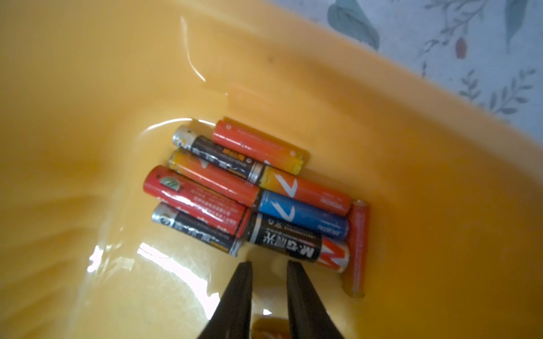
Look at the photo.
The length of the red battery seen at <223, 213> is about 4.9 cm.
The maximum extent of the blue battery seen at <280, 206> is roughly 4.3 cm.
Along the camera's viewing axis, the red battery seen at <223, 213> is 8.6 cm out.
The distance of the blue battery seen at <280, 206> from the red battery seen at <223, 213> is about 2.6 cm.
